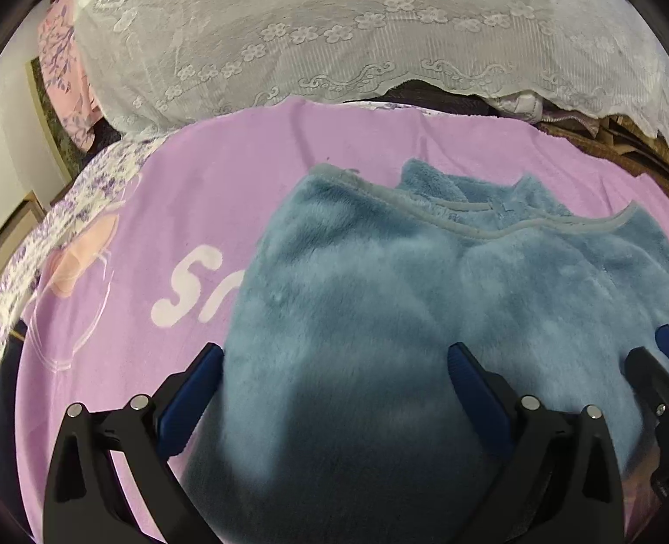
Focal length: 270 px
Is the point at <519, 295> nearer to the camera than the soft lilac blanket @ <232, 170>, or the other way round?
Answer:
the point at <519, 295>
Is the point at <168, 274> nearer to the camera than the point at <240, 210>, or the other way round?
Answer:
the point at <168, 274>
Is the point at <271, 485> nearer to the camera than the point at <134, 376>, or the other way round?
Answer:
the point at <271, 485>
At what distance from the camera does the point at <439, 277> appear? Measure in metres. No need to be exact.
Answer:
0.12 m
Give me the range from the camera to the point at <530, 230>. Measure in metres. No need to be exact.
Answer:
0.13 m
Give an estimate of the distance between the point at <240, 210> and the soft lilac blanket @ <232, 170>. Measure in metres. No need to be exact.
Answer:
0.08 m
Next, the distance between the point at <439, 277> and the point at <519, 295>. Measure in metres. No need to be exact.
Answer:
0.04 m
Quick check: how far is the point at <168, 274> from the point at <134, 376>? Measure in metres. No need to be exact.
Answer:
0.08 m
